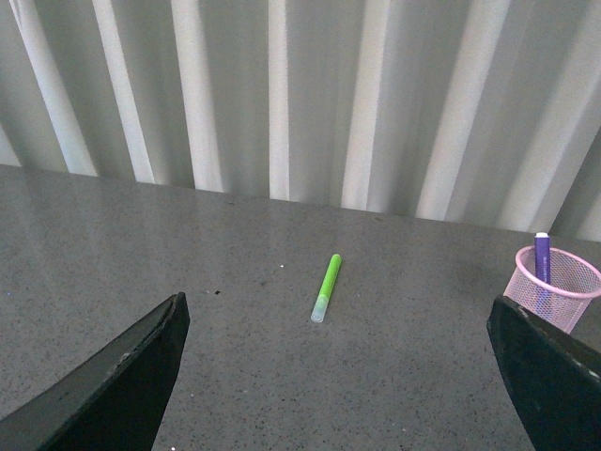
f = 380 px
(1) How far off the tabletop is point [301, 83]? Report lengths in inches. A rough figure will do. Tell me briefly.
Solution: It's 9 inches up.
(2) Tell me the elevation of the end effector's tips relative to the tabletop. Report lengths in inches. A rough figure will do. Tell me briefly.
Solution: The tips are 10 inches up.
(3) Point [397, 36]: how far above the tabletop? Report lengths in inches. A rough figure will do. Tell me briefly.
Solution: It's 12 inches up.
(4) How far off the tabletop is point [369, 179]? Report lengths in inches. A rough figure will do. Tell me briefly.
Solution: It's 3 inches up.
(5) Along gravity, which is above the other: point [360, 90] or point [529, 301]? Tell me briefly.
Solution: It's point [360, 90].
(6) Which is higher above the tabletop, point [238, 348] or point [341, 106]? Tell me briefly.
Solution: Point [341, 106] is higher.
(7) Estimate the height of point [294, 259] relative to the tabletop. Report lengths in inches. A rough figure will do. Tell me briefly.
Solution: It's 0 inches up.
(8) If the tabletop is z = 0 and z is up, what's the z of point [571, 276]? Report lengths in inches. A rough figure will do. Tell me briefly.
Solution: Its height is 3 inches.
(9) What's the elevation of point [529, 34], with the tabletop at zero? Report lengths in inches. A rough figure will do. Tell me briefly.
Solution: Its height is 12 inches.
